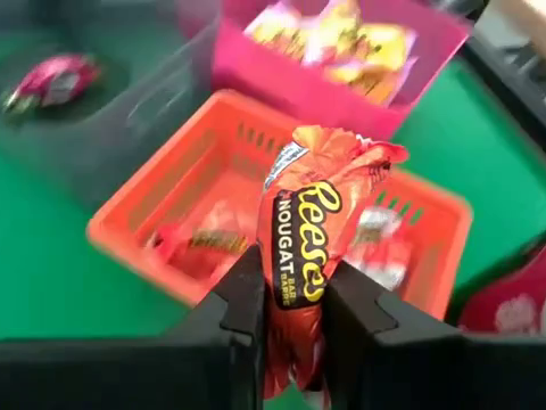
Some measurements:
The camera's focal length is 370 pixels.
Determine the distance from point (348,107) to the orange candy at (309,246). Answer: Just about 16.5 cm.
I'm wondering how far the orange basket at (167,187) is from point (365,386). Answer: I'd say 15.8 cm.
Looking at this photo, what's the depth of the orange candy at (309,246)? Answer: 8.4 cm, roughly.
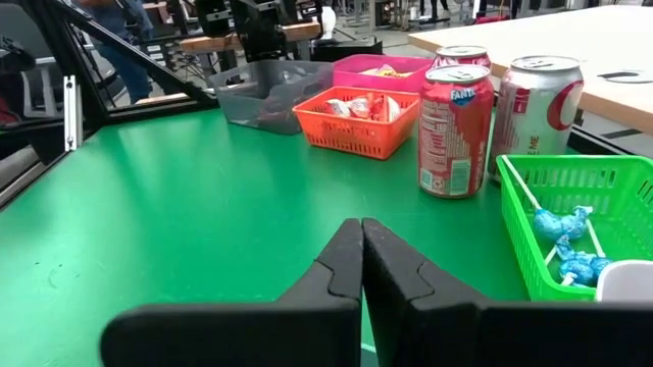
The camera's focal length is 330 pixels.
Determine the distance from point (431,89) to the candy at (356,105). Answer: Just about 15.9 cm.
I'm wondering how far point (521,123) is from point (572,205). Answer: I'd say 8.6 cm.
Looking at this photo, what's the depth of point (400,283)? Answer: 6.5 cm, roughly.
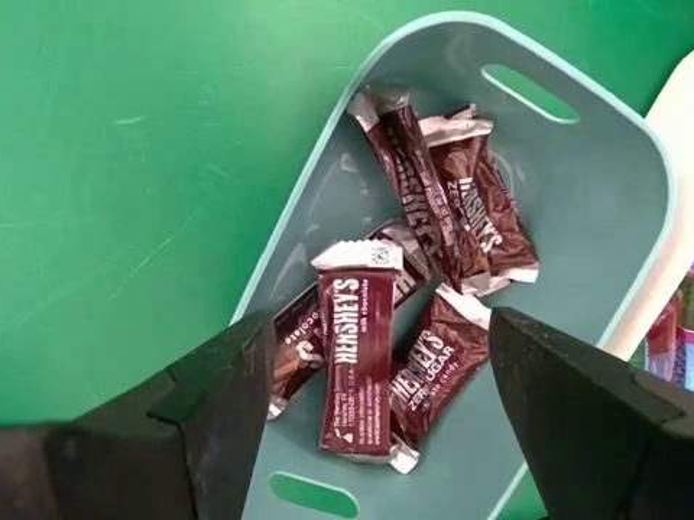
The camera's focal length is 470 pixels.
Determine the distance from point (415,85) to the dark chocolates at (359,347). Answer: Just about 8.9 cm.
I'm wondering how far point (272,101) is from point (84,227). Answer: I'd say 7.8 cm.
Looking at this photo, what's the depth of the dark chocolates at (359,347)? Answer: 16.2 cm, roughly.
